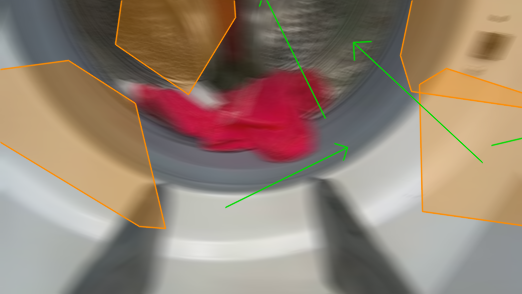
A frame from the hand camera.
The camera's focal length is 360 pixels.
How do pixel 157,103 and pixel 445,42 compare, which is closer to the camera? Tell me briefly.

Pixel 157,103 and pixel 445,42 differ in depth, and the closer of them is pixel 445,42.

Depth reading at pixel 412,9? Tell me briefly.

Pixel 412,9 appears at a camera distance of 28.2 cm.

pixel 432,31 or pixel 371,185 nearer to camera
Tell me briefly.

Measured from the camera, the closer of pixel 432,31 and pixel 371,185 is pixel 432,31.

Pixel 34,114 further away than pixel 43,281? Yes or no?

No.

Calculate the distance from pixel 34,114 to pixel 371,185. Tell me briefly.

From pixel 34,114 to pixel 371,185 it is 30.0 cm.

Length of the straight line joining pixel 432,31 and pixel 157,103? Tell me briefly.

The actual distance between pixel 432,31 and pixel 157,103 is close to 24.4 cm.

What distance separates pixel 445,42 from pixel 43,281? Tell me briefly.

Straight-line distance, pixel 445,42 to pixel 43,281: 41.4 cm.

